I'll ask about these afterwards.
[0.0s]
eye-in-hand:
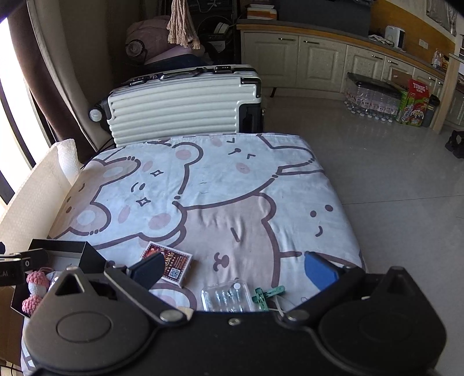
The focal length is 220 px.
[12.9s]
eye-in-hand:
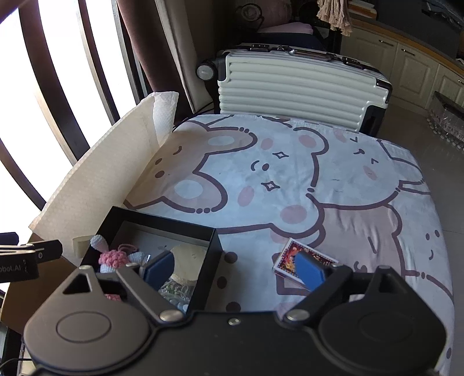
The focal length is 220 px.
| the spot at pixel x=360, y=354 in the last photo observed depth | 3.7 centimetres |
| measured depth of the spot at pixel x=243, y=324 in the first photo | 5.5 centimetres |
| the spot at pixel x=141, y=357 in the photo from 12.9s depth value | 3.9 centimetres |
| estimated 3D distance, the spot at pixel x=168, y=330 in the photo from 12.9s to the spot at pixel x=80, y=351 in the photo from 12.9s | 2.7 centimetres |
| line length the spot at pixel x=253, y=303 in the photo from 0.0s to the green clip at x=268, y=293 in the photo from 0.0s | 2.9 centimetres |
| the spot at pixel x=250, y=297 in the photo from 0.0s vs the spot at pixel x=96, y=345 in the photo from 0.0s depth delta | 28.0 centimetres |
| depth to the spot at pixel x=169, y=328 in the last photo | 5.2 centimetres |
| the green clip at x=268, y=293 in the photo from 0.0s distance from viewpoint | 31.8 centimetres |
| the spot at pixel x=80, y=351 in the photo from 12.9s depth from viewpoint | 3.4 centimetres |
